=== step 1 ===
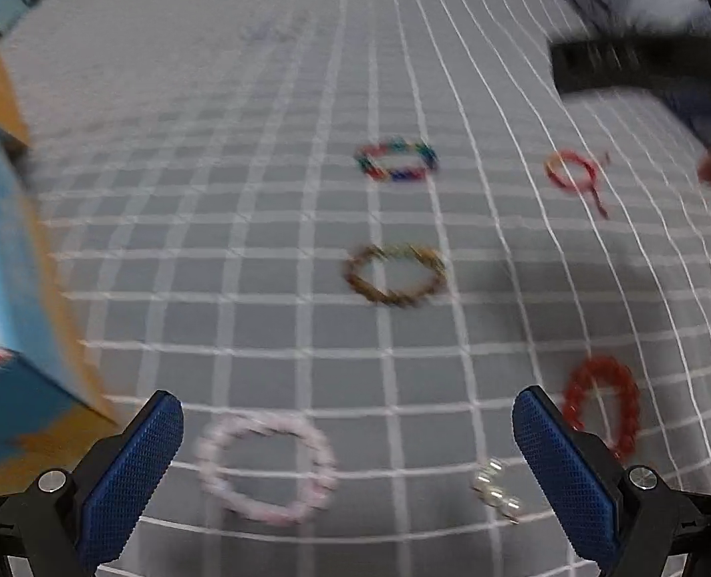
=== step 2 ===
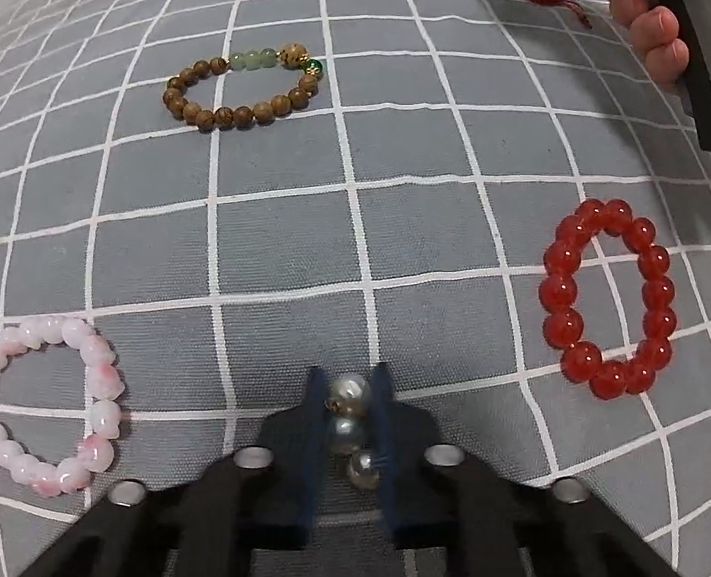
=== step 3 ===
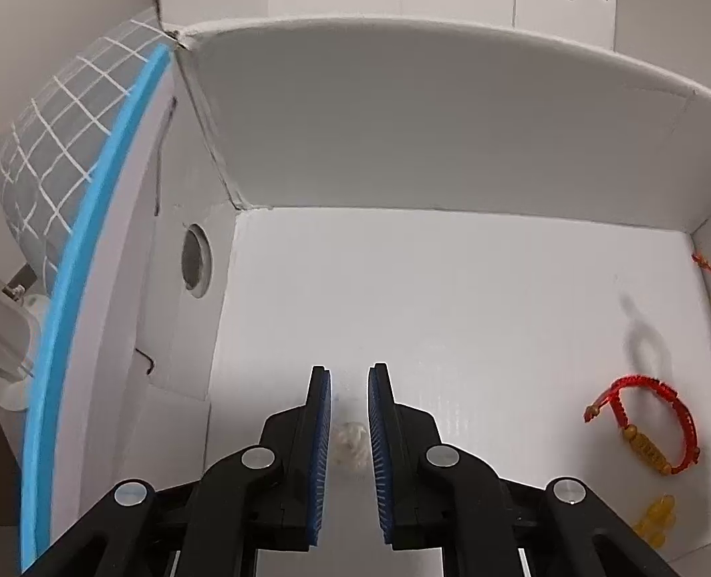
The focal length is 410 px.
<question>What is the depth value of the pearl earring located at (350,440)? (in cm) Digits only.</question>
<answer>18.1</answer>
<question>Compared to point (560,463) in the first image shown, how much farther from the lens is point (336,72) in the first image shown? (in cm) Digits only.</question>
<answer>38.1</answer>
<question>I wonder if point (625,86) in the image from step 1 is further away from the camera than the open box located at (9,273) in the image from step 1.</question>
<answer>no</answer>
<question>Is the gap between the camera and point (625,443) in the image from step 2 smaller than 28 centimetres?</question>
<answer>yes</answer>
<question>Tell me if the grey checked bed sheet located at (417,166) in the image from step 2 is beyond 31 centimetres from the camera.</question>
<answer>no</answer>
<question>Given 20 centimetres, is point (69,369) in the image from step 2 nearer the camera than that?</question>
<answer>yes</answer>
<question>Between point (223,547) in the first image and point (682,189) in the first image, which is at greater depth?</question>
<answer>point (682,189) in the first image</answer>
